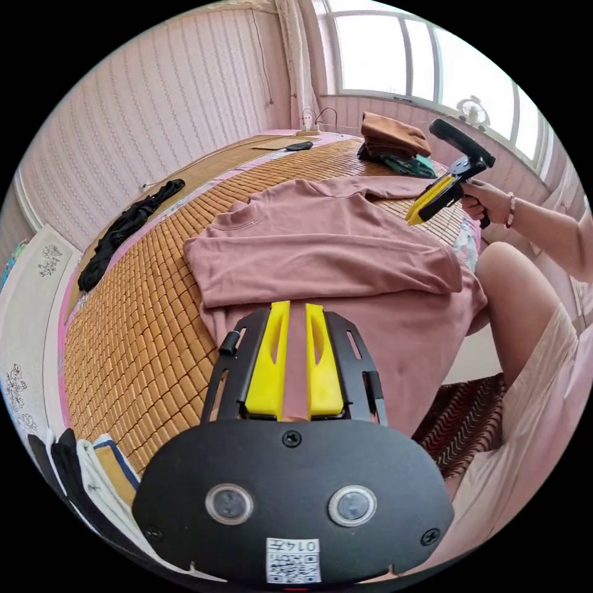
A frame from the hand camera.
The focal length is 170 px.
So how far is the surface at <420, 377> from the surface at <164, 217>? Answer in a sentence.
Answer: The distance of the surface at <420, 377> from the surface at <164, 217> is about 0.875 m.
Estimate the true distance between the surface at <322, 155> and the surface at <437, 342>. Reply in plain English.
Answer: Straight-line distance, the surface at <322, 155> to the surface at <437, 342>: 0.814 m.
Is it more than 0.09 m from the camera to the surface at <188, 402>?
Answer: Yes
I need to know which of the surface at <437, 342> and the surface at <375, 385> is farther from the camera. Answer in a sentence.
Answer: In terms of distance to the camera, between the surface at <437, 342> and the surface at <375, 385> the larger belongs to the surface at <437, 342>.
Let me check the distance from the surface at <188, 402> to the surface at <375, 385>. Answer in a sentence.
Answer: The direct distance between the surface at <188, 402> and the surface at <375, 385> works out to 0.259 m.
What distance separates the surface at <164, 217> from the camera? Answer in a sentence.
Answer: The estimated depth of the surface at <164, 217> from the camera is 0.514 m.
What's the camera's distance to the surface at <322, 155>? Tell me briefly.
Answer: The camera depth at the surface at <322, 155> is 0.599 m.
